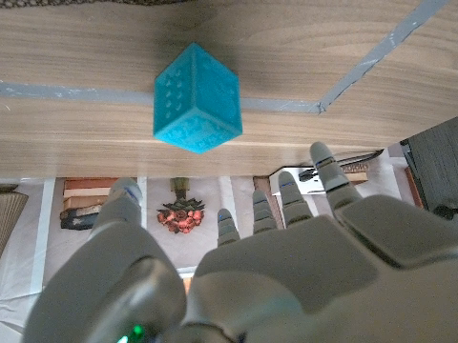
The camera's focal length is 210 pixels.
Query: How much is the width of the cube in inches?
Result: 2.8 inches
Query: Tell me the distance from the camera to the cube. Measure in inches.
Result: 5.9 inches
